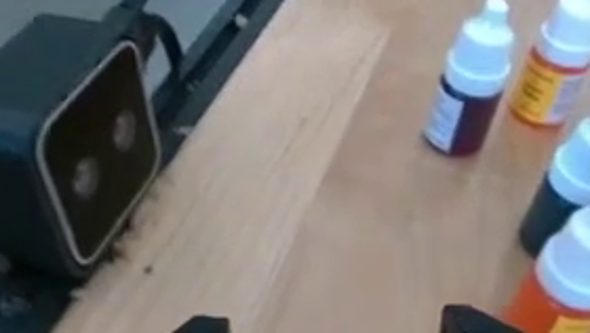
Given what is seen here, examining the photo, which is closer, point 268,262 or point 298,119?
point 268,262

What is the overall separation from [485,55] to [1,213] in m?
0.13

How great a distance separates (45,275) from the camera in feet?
0.54

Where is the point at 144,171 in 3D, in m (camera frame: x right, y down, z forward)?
(-0.040, 0.002, 0.178)

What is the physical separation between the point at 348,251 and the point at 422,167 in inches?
1.65

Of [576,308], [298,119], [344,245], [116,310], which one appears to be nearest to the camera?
[576,308]

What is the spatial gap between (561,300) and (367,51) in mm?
130

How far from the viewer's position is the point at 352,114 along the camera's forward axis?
224 mm

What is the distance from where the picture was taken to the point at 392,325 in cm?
16.7

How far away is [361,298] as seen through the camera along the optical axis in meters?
0.17

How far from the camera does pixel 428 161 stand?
0.691 ft

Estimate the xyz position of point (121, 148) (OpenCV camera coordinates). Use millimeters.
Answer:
(-42, -4, 165)

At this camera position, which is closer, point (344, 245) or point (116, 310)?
point (116, 310)

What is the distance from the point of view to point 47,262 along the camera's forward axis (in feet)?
0.51

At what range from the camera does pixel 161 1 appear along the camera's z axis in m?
1.76

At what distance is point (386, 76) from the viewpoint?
24.0 cm

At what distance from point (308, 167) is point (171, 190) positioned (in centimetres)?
4.1

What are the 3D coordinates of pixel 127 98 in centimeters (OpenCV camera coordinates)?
(-4.0, -1.6, 16.3)

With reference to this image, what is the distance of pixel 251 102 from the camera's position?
0.23m

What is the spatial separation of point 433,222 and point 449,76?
42 mm

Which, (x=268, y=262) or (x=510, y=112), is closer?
(x=268, y=262)

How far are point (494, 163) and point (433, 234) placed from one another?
0.04 meters

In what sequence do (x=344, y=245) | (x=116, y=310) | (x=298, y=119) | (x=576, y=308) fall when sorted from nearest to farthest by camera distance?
(x=576, y=308)
(x=116, y=310)
(x=344, y=245)
(x=298, y=119)
